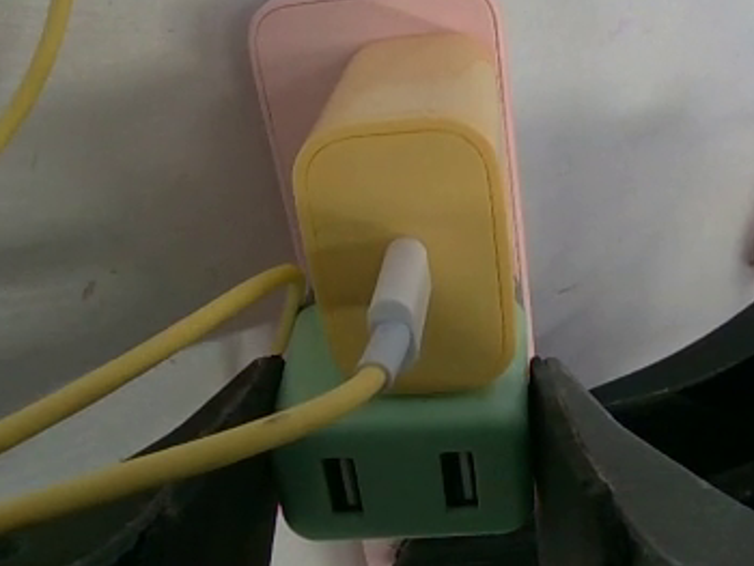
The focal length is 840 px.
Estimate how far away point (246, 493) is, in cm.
11.0
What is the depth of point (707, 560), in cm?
6.3
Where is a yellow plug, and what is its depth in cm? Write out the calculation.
Location: (403, 158)
Endpoints: (300, 224), (509, 208)
Apparent span = sqrt((509 - 300)^2 + (224 - 208)^2) = 210 px
Actual span: about 2.7 cm
Distance = focal length * actual span / apparent span = 840 * 2.7 / 210 = 10.8 cm
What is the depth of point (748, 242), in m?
0.380
